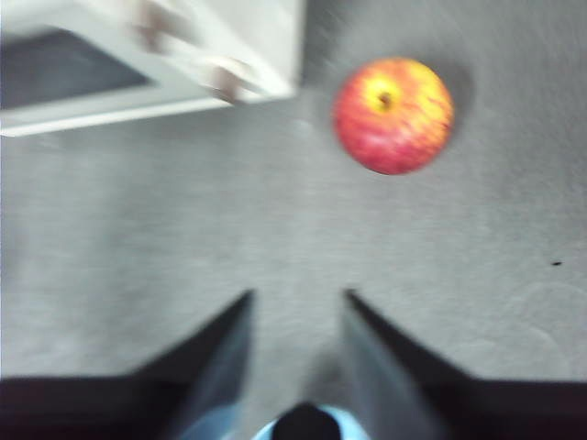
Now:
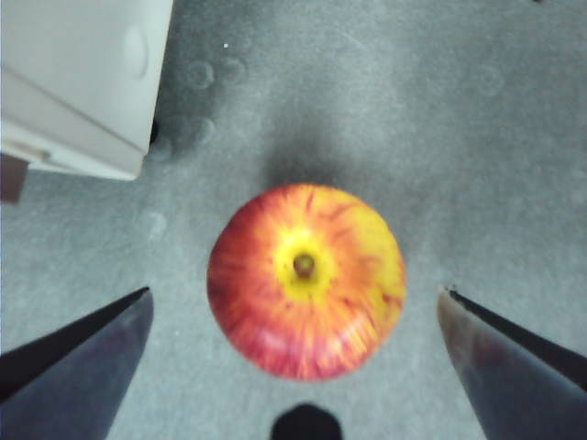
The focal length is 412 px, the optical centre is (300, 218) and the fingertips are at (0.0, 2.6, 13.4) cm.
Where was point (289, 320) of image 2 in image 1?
[377, 124]
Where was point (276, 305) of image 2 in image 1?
[370, 118]
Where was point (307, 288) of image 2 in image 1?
[387, 110]
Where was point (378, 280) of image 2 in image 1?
[424, 91]
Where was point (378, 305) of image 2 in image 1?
[426, 104]
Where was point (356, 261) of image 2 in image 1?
[411, 85]
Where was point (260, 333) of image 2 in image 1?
[363, 134]
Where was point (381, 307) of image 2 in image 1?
[428, 105]
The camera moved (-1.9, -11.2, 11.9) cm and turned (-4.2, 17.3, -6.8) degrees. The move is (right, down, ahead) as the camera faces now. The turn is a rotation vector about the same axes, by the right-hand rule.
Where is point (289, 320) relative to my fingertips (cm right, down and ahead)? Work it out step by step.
In image 1: (377, 124)
Lens distortion: small
With the camera's turn undone = (377, 124) rotated by (4.2, -17.3, 6.8) degrees = (264, 96)
Parallax in y = 96 − 320 = -224 px
Pixels from centre = 96 − 218 = -122 px
Depth = (focal length × move down − pixels from centre × move ahead) ÷ parallax = (412 × (-11.2) − (-122) × 11.9) ÷ (-224) = (-4614.4 − (-1451.8)) ÷ (-224) = -3162.6 ÷ (-224) = 14.1 cm
Right of the camera = (x − centre x) × depth ÷ focal length = (289 − 300) × 14.1 ÷ 412 = -0.4 cm
Down from the camera = (y − centre y) × depth ÷ focal length = (320 − 218) × 14.1 ÷ 412 = 3.5 cm
Offset = (right, down, depth) − fingertips = (-0.4, 3.5, 14.1) − (0.0, 2.6, 13.4) = (-0.4, 0.9, 0.7) cm
Is that point where the fingertips would close? maybe
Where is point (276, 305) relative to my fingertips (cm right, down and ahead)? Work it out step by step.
In image 1: (370, 118)
Lens distortion: small
With the camera's turn undone = (370, 118) rotated by (4.2, -17.3, 6.8) degrees = (258, 88)
Parallax in y = 88 − 305 = -217 px
Pixels from centre = 88 − 218 = -130 px
Depth = (focal length × move down − pixels from centre × move ahead) ÷ parallax = (412 × (-11.2) − (-130) × 11.9) ÷ (-217) = (-4614.4 − (-1547)) ÷ (-217) = -3067.4 ÷ (-217) = 14.1 cm
Right of the camera = (x − centre x) × depth ÷ focal length = (276 − 300) × 14.1 ÷ 412 = -0.8 cm
Down from the camera = (y − centre y) × depth ÷ focal length = (305 − 218) × 14.1 ÷ 412 = 3.0 cm
Offset = (right, down, depth) − fingertips = (-0.8, 3.0, 14.1) − (0.0, 2.6, 13.4) = (-0.8, 0.4, 0.7) cm
Is that point where the fingertips would close? maybe
